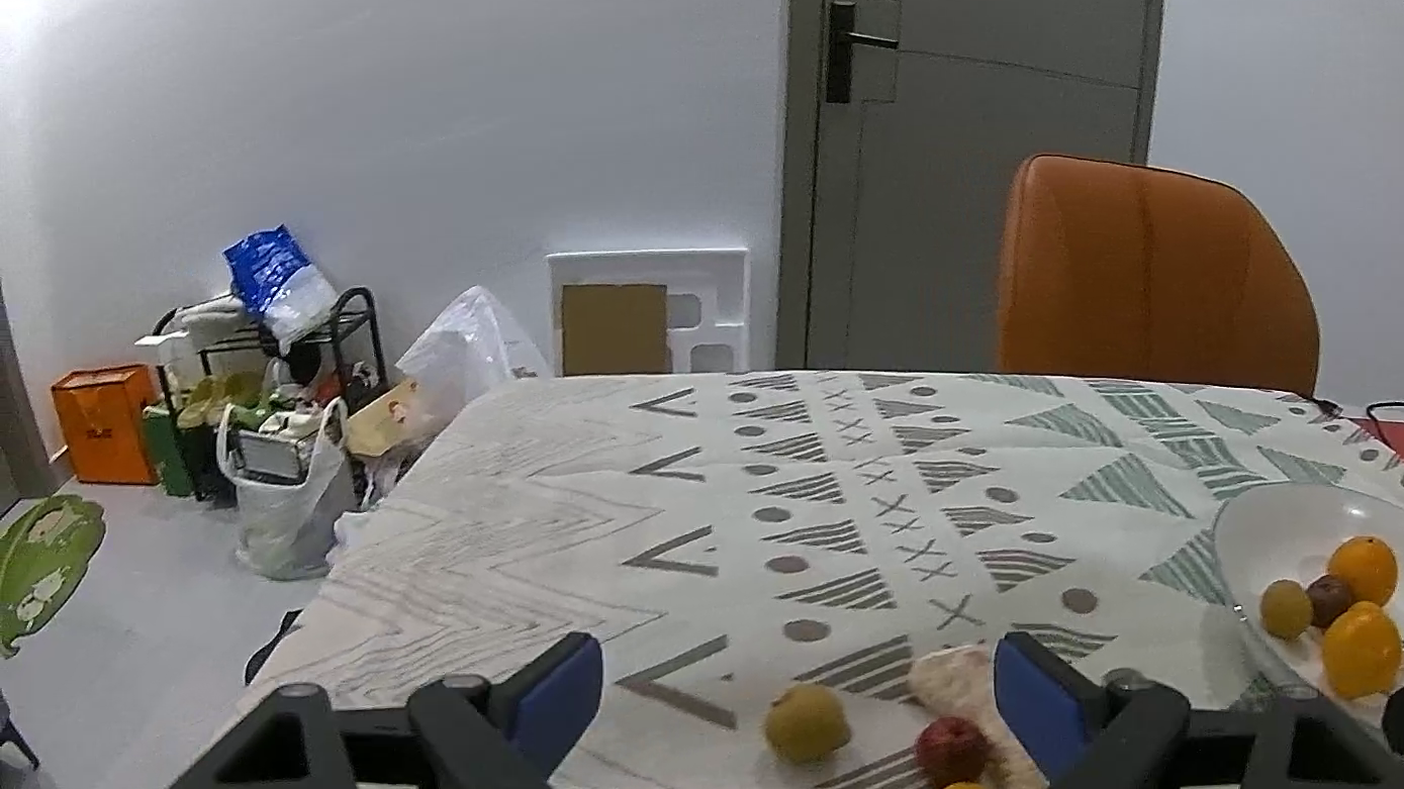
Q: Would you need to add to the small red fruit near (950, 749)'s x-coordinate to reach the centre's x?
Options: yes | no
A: no
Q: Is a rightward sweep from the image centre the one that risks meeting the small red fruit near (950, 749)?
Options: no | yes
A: yes
